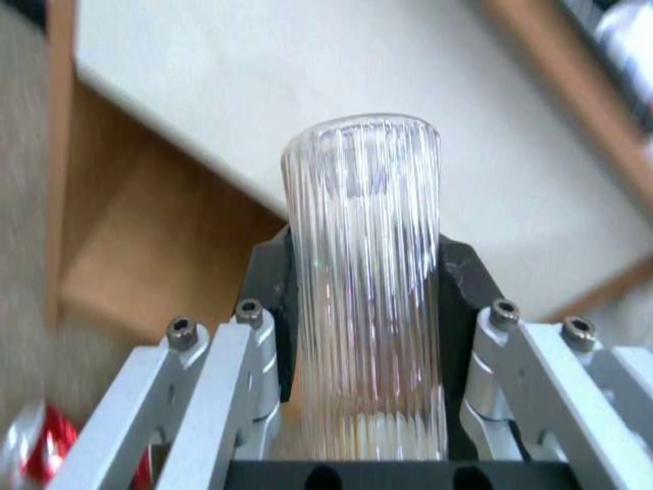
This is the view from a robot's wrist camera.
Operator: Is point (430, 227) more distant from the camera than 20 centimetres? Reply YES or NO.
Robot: NO.
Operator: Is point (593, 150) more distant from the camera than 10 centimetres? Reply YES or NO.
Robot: YES.
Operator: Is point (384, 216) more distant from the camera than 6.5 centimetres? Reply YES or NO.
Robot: YES.
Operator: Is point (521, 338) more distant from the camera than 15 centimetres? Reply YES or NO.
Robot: NO.
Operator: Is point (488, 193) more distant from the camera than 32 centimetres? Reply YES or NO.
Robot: NO.
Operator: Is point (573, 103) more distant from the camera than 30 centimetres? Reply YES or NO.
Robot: NO.
